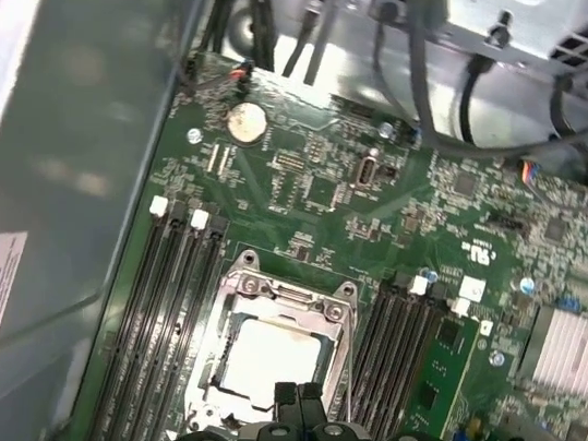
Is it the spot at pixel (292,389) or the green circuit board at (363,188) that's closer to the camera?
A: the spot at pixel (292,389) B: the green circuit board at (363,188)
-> A: the spot at pixel (292,389)
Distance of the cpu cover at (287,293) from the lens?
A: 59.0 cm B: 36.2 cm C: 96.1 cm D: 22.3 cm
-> D: 22.3 cm
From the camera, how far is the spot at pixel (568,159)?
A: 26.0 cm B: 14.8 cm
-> A: 26.0 cm
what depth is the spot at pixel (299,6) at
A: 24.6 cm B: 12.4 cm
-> A: 24.6 cm
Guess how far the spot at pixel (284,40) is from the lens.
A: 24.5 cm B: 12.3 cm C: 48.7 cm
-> A: 24.5 cm
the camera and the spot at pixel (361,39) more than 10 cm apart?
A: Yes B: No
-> A: Yes
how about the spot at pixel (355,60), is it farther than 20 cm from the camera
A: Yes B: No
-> A: Yes
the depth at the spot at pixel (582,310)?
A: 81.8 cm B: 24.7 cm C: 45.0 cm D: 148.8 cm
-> B: 24.7 cm
